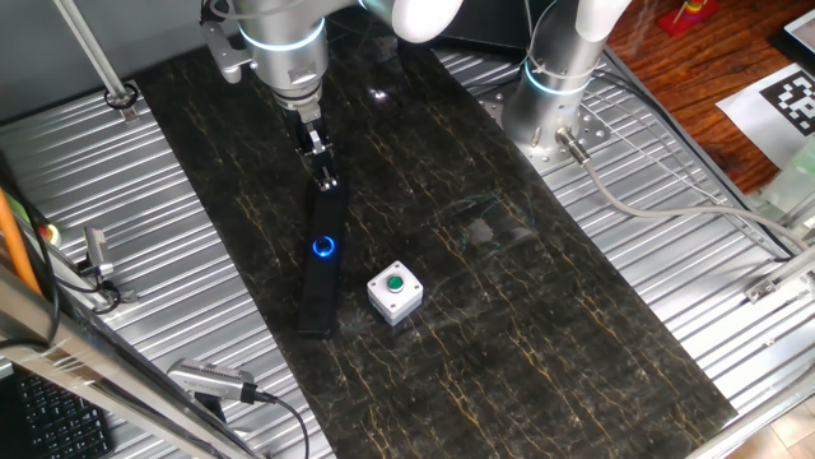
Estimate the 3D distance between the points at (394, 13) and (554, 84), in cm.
52.3
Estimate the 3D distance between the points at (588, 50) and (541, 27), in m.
0.09
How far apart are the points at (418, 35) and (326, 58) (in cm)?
15.6
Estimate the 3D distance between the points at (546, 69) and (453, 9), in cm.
43.8
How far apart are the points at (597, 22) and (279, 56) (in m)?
0.52
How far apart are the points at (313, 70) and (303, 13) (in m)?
0.09
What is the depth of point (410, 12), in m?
0.61
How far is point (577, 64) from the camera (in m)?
1.02
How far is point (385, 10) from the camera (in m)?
0.63
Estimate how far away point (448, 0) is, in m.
0.64
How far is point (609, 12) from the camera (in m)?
0.92
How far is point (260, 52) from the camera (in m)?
0.70
